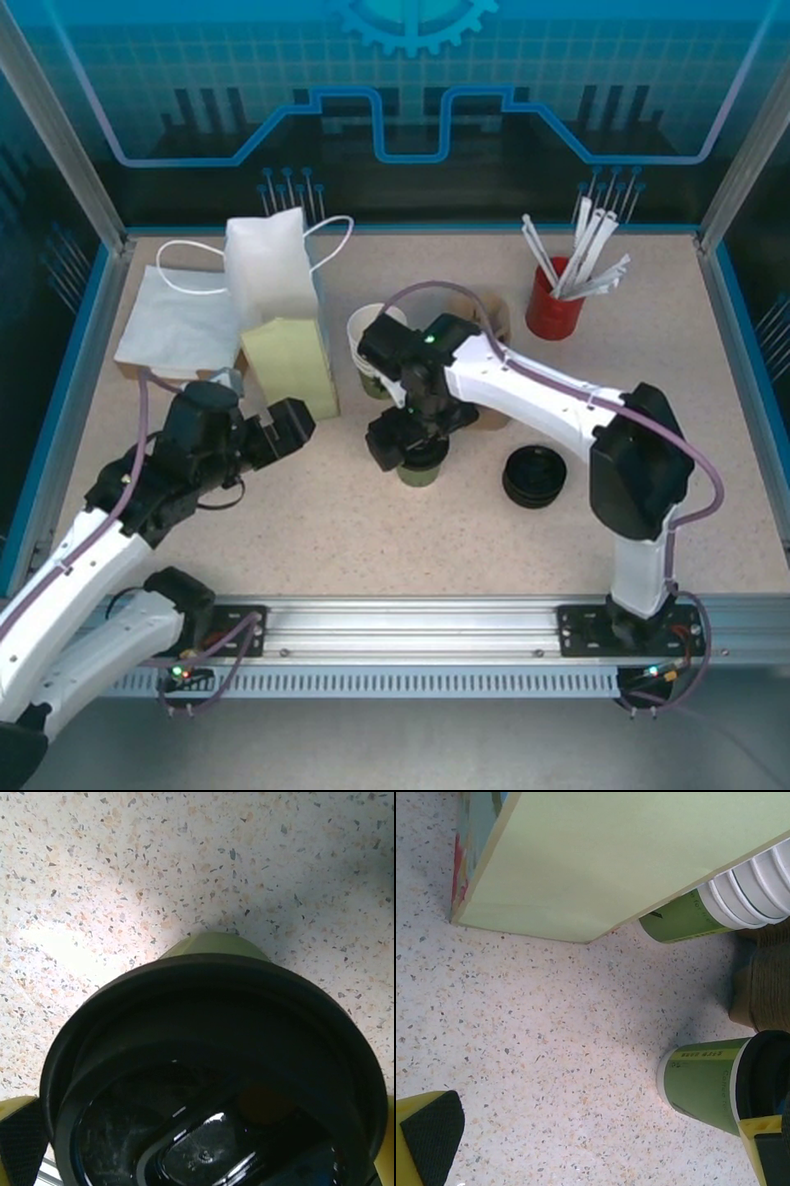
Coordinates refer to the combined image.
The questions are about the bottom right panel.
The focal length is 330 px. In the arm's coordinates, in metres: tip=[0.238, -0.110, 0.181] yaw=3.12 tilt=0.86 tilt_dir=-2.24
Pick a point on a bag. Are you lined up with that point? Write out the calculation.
Bag: at (643, 844)
Where the gripper would land if lowered vertically: (482, 1071)
Error right in the picture ≈ 0.022 m
Error up in the picture ≈ 0.099 m
Picture right, in the arm's axes = (cos(yaw), sin(yaw)) = (cos(3.12), sin(3.12)) = (-1.000, 0.022)
Picture up, in the arm's axes = (-sin(yaw), cos(yaw)) = (-0.022, -1.000)
Move = error right × picture right + error up × picture up = 0.022 × (-1.000, 0.022) + 0.099 × (-0.022, -1.000) = (-0.024, -0.099) m
New position = tip + move = (0.238, -0.110) + (-0.024, -0.099) = (0.214, -0.209) m
Length of the move = √((-0.024)² + (-0.099)²) = 0.102 m
Lined up (within 0.02 m)? 0.102 ≥ 0.02, so no
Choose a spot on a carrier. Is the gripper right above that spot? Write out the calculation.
Carrier: at (783, 989)
Where the gripper would land if lowered vertically: (482, 1071)
Error right in the picture ≈ 0.246 m
Error up in the picture ≈ 0.071 m
Picture right, in the arm's axes = (cos(yaw), sin(yaw)) = (cos(3.12), sin(3.12)) = (-1.000, 0.022)
Picture up, in the arm's axes = (-sin(yaw), cos(yaw)) = (-0.022, -1.000)
Move = error right × picture right + error up × picture up = 0.246 × (-1.000, 0.022) + 0.071 × (-0.022, -1.000) = (-0.248, -0.066) m
New position = tip + move = (0.238, -0.110) + (-0.248, -0.066) = (-0.010, -0.176) m
Length of the move = √((-0.248)² + (-0.066)²) = 0.257 m
Lined up (within 0.02 m)? 0.257 ≥ 0.02, so no
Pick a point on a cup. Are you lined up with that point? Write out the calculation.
Cup: at (702, 1078)
Where the gripper would land if lowered vertically: (482, 1071)
Error right in the picture ≈ 0.151 m
Error up in the picture ≈ -0.007 m
Picture right, in the arm's axes = (cos(yaw), sin(yaw)) = (cos(3.12), sin(3.12)) = (-1.000, 0.022)
Picture up, in the arm's axes = (-sin(yaw), cos(yaw)) = (-0.022, -1.000)
Move = error right × picture right + error up × picture up = 0.151 × (-1.000, 0.022) + (-0.007) × (-0.022, -1.000) = (-0.151, 0.010) m
New position = tip + move = (0.238, -0.110) + (-0.151, 0.010) = (0.087, -0.100) m
Length of the move = √((-0.151)² + 0.010²) = 0.151 m
Lined up (within 0.02 m)? 0.151 ≥ 0.02, so no
